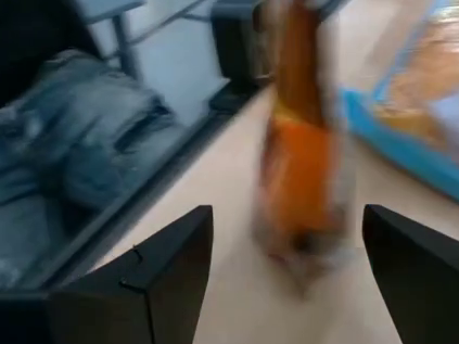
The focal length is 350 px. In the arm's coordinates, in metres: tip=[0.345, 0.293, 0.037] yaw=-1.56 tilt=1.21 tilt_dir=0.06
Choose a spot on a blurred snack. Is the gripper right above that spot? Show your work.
Blurred snack: at (301, 178)
Where the gripper would land: (287, 218)
Offset right in the image ≈ 0.004 m
Offset up in the image ≈ -0.012 m, ignoring height (the point only appears above the landing spot because of the viewpoint)
Image right, in the arm's axes = (cos(yaw), sin(yaw)) = (cos(-1.56), sin(-1.56)) = (0.011, -1.000)
Image up, in the arm's axes = (-sin(yaw), cos(yaw)) = (1.000, 0.011)
Move = offset right · image right + offset up · image up = 0.004 · (0.011, -1.000) + (-0.012) · (1.000, 0.011) = (-0.012, -0.004) m
New position = tip + move = (0.345, 0.293) + (-0.012, -0.004) = (0.333, 0.289) m
Distance to move = √((-0.012)² + (-0.004)²) = 0.013 m
Lined up (within 0.02 m)? 0.013 < 0.02, so yes
